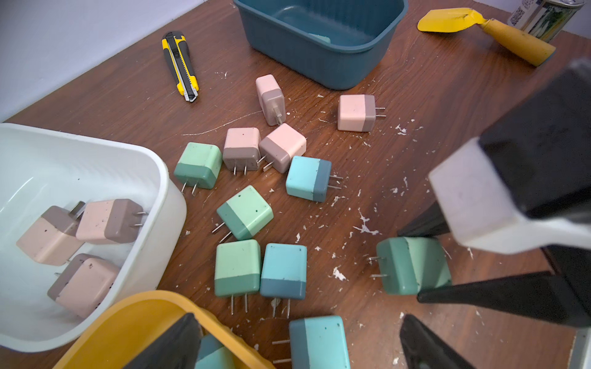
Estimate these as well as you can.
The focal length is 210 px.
In the pointing direction, the distance still to close between the jaws and the blue plug at (318, 342) is 37 mm.
To face the blue plug at (318, 342) head-on, the hand should translate 18 mm to the right and 79 mm down.
